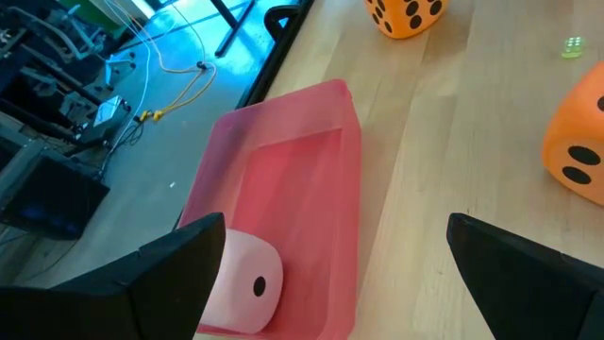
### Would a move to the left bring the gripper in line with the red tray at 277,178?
Yes

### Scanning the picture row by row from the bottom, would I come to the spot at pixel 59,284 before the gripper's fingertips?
Yes

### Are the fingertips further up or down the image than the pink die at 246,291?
Up

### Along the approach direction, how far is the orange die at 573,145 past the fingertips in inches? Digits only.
3.6

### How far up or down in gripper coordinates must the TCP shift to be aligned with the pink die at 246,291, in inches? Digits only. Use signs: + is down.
+5.0

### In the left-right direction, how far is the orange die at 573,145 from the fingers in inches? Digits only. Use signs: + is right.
+6.4

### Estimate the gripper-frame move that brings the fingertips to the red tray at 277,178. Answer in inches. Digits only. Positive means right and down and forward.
(-1.8, +3.5, +10.8)

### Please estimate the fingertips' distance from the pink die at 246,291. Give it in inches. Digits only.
7.0

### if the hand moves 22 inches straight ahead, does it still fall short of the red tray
No

